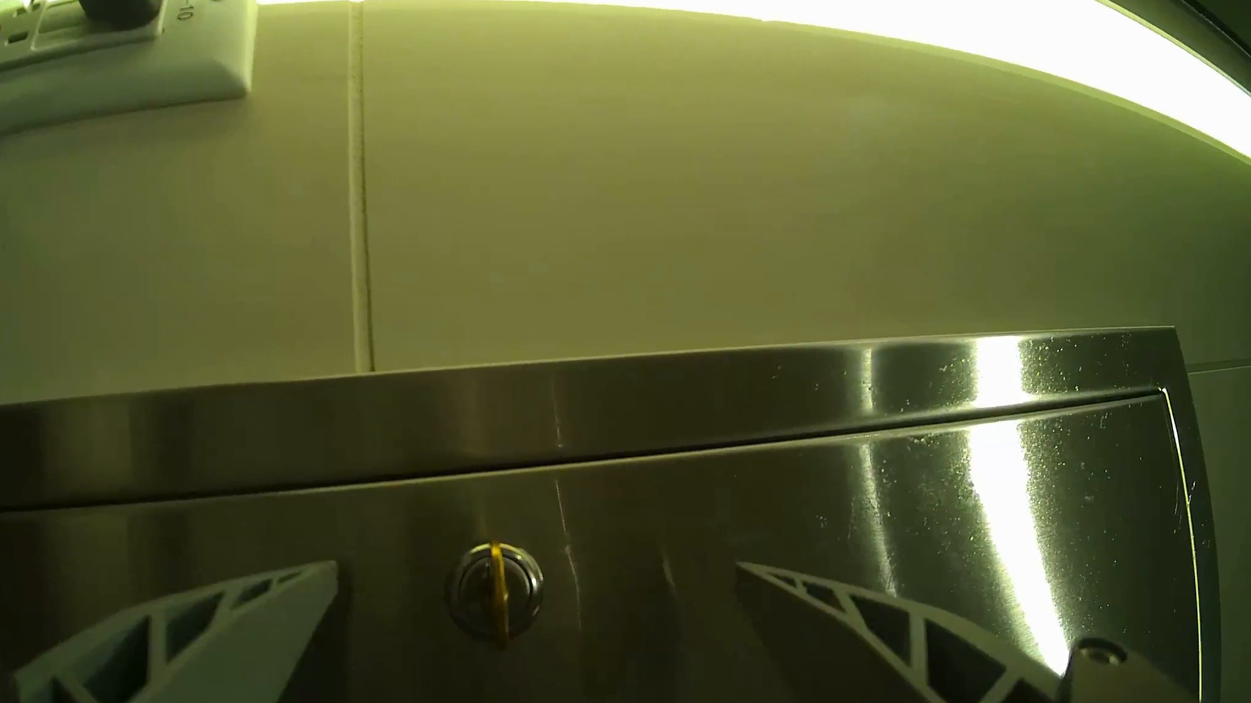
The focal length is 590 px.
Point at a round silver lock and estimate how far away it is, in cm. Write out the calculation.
Location: (496, 583)
Endpoints: (473, 635), (517, 547)
Apparent span = √((517 − 473)² + (635 − 547)²) = 98 px
Real span ≈ 2.2 cm
Distance = focal length × real span / apparent span = 590 × 2.2 / 98 = 13.2 cm
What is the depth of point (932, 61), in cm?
19.9
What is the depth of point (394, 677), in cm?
12.7
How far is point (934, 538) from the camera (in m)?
0.152
